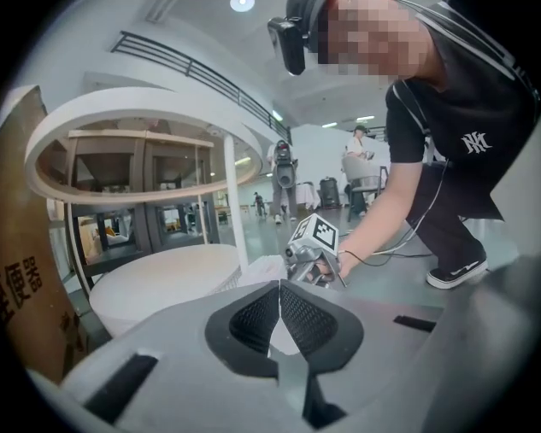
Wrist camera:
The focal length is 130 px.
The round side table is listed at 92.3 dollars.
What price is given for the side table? The side table is listed at 92.3 dollars.
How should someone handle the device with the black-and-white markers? Hold it firmly and keep the markers uncovered.
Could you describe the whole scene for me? A person in dark clothes crouches on the right, reaching toward a hand-held device with black-and-white square markers on it. A round two-level white table and a cardboard box are on the left, and the camera's own gripper is in the foreground. Behind them is a bright, spacious room with a few other people and a railing higher up.
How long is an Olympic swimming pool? An Olympic swimming pool is 50 metres long.
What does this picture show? It shows a wide-angle view past a gripper of a person crouching beside a round white table in a large indoor space.
the depth at the leg @ [235, 204]? In meters, please. Leave out the unit. 0.147
